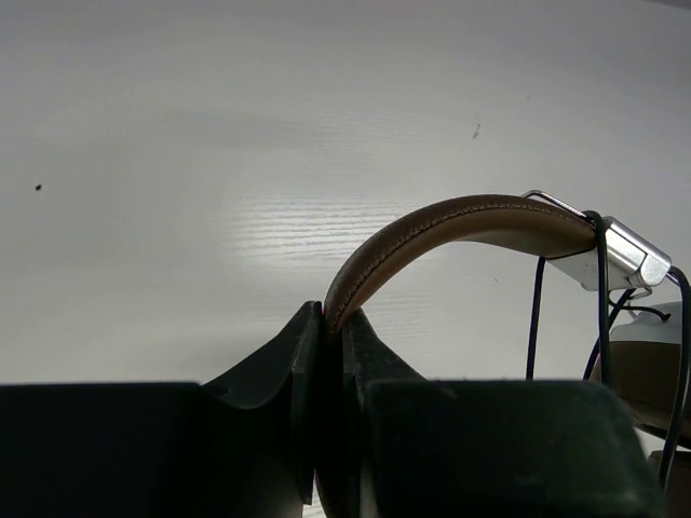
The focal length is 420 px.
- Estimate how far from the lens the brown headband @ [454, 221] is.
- 4.9 inches.
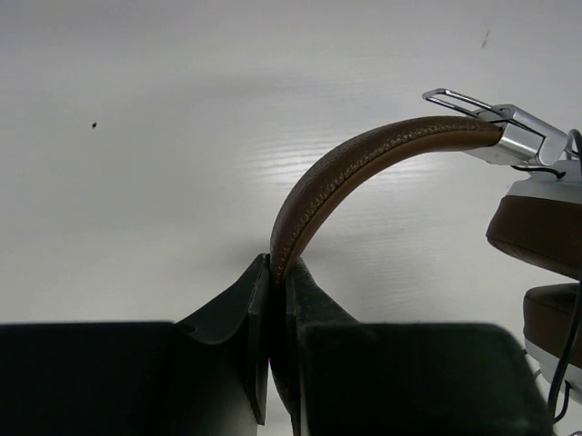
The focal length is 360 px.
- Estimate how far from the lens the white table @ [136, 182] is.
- 11.7 inches.
